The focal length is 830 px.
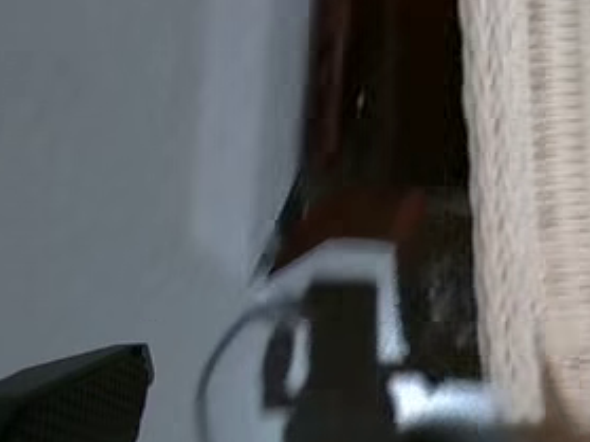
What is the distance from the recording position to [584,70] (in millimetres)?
271

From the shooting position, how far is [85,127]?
59.6 centimetres

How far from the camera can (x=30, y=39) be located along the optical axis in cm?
60.7

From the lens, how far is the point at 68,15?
1.996 feet

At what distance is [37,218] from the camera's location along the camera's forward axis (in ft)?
1.931

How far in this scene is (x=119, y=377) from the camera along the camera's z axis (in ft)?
0.343

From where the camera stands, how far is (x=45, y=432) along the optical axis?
0.292 feet

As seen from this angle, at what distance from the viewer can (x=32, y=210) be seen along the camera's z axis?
59.0cm
